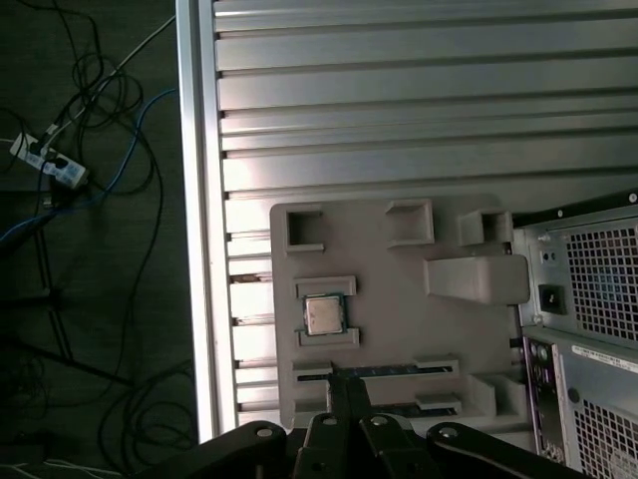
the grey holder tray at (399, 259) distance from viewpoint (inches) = 15
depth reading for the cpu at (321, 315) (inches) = 14
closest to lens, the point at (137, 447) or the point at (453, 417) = point at (453, 417)
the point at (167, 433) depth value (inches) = 47
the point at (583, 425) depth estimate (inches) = 12
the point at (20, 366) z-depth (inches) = 47
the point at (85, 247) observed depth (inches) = 48
